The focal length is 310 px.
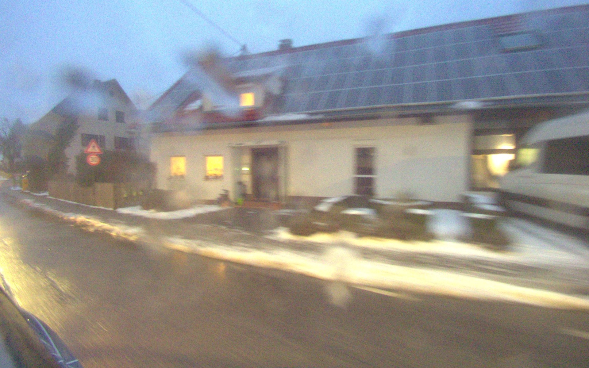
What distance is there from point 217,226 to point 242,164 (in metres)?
5.47

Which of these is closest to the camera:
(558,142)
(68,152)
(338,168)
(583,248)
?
(583,248)

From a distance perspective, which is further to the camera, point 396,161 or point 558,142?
point 396,161

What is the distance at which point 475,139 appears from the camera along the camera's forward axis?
10.6 m

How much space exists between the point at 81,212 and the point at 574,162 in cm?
1707

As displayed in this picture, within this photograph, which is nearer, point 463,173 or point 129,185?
point 463,173

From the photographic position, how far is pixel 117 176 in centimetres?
1638

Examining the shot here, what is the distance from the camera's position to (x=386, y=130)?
11758mm

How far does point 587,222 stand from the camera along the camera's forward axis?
19.5 feet

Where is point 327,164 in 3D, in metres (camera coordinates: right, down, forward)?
(1.56, -0.75, 12.65)

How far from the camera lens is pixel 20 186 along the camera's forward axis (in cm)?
3664

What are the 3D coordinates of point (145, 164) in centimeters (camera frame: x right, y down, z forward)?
(-840, -107, 1781)

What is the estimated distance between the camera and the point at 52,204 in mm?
19064

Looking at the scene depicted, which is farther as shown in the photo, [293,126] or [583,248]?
[293,126]

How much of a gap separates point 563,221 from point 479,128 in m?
4.82

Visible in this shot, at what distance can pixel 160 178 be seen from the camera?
16064 millimetres

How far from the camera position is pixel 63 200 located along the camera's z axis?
68.7 ft

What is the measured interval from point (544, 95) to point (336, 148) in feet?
22.2

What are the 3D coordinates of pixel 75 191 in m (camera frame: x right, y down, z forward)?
(-13.05, 0.53, 18.66)

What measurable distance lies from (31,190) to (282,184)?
2950cm

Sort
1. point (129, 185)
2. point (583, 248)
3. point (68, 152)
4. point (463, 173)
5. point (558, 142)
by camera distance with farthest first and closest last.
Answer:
point (68, 152)
point (129, 185)
point (463, 173)
point (558, 142)
point (583, 248)

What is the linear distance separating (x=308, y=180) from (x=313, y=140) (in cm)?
163

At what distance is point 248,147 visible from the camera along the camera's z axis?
13.8 m
